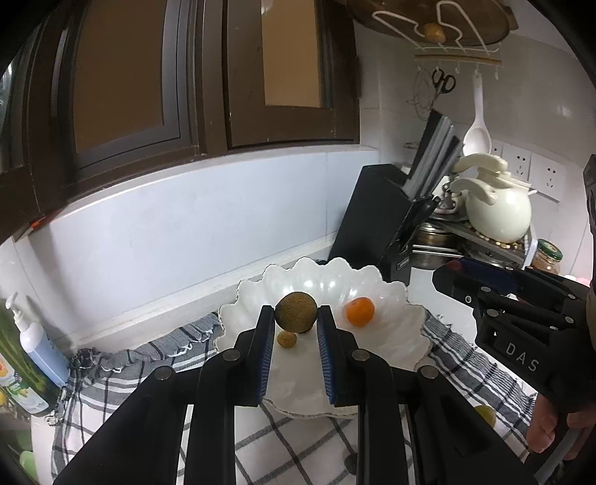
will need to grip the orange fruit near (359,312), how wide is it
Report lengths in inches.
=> 1.9
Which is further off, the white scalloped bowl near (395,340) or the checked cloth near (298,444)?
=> white scalloped bowl
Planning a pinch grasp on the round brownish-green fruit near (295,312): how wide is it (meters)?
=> 0.022
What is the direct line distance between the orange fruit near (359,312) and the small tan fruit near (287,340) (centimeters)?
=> 11.6
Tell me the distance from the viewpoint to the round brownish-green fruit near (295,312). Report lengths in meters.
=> 0.115
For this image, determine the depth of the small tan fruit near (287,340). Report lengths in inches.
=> 12.2
